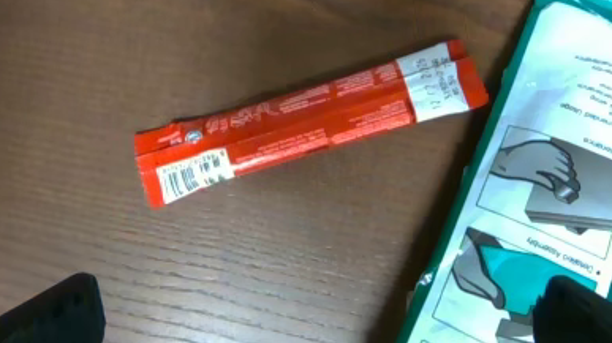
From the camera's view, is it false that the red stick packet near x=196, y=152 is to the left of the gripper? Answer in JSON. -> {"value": "no"}
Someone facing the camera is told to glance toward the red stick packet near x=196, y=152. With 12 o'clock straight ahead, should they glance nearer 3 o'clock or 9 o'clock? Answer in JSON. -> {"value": "3 o'clock"}
